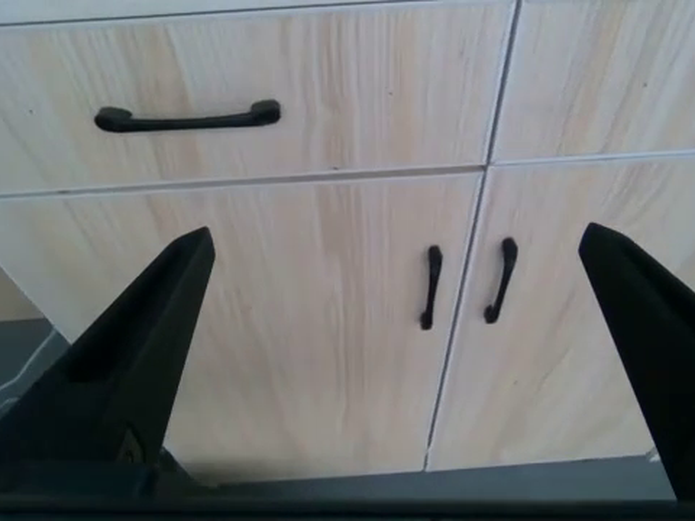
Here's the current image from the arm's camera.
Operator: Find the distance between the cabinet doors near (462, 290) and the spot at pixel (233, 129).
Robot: 33.1 cm
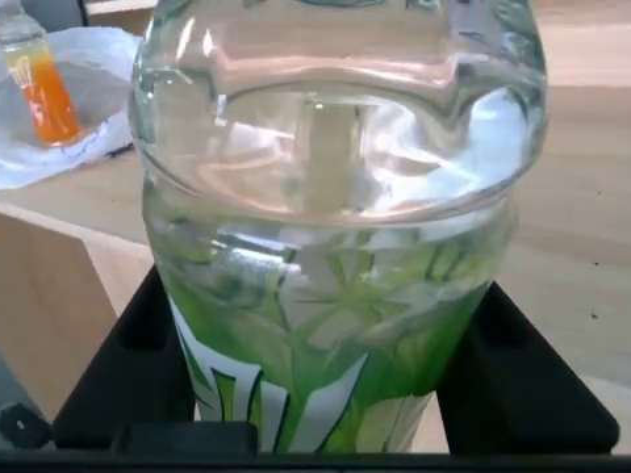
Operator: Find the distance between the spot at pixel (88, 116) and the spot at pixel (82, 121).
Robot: 2.3 cm
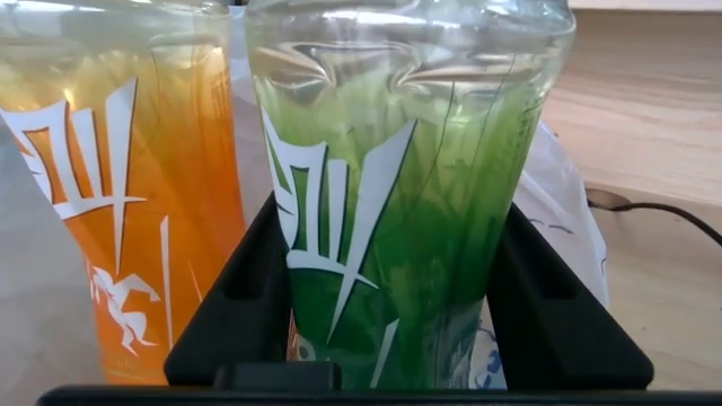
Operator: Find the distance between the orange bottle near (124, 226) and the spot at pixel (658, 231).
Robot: 35.5 cm
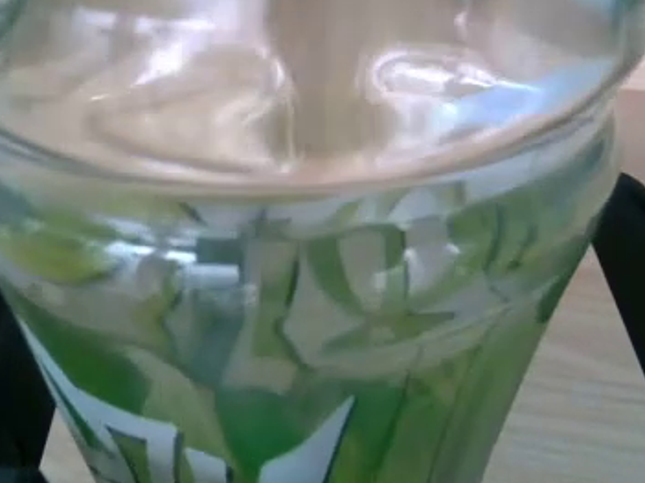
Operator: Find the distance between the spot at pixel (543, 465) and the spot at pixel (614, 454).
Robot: 2.5 cm
